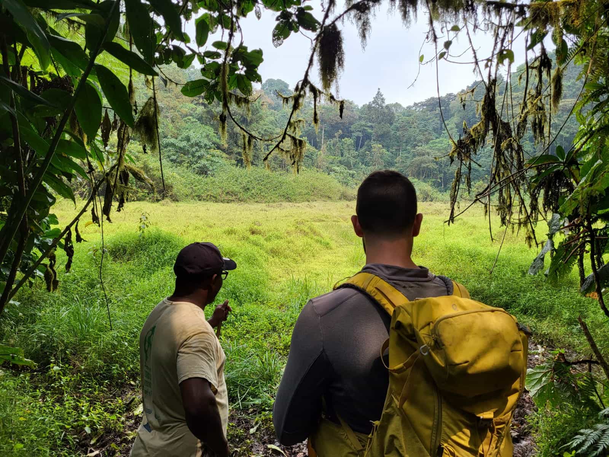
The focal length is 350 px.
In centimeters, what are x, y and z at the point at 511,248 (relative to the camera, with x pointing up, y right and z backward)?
(-41, 421, -717)

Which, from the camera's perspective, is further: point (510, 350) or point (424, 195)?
point (424, 195)

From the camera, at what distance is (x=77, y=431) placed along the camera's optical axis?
2141 mm

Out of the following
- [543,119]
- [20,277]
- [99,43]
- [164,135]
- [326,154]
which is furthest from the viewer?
[326,154]

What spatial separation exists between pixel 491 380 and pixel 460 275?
221 inches

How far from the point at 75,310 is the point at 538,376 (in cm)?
375

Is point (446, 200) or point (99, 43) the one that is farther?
point (446, 200)

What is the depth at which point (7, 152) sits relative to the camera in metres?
0.64

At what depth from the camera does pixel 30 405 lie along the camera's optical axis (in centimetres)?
214

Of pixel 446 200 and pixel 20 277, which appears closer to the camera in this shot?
pixel 20 277

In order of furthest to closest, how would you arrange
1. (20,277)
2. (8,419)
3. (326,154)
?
(326,154)
(20,277)
(8,419)

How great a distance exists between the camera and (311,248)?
27.6 ft

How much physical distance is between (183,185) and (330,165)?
31.7 feet

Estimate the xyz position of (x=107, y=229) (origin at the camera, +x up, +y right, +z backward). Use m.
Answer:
(-0.03, -4.24, -7.55)

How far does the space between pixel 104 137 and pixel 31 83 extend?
28 centimetres

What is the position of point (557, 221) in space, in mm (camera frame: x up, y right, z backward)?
(34, 1152, -1603)

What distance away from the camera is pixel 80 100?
50 cm

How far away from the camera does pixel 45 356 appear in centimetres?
287

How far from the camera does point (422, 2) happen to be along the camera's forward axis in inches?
72.1

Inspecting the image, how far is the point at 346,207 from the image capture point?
15.0 meters

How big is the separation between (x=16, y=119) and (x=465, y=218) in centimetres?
1346

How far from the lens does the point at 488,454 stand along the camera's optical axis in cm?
64

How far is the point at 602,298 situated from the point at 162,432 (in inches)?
64.6
